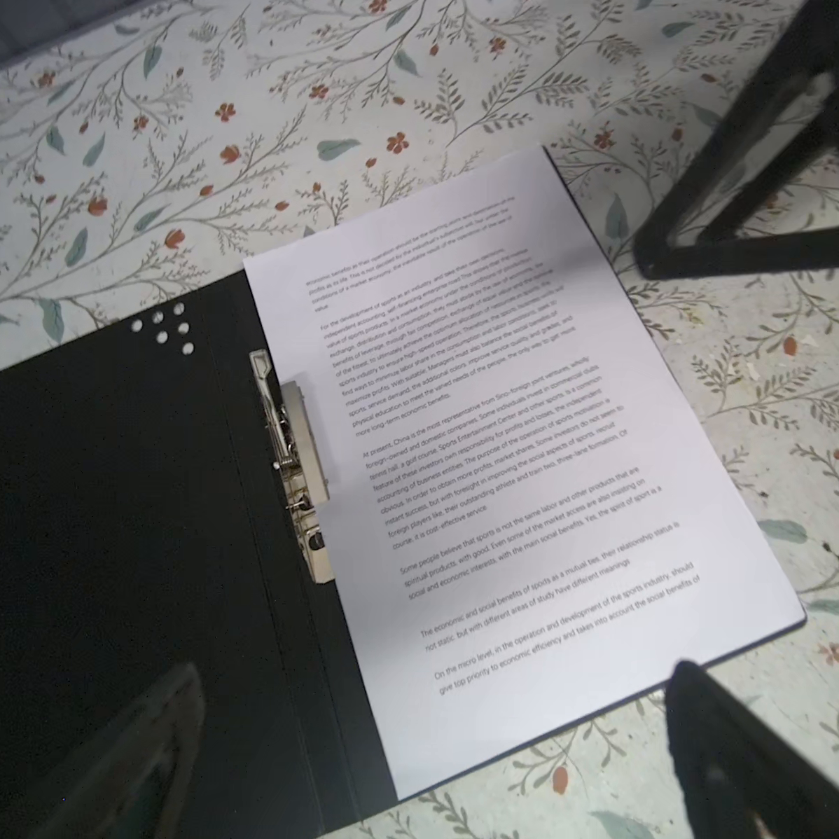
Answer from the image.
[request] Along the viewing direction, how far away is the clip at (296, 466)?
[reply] 27.7cm
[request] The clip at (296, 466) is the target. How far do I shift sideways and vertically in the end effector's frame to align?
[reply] 7.6cm to the left / 5.9cm down
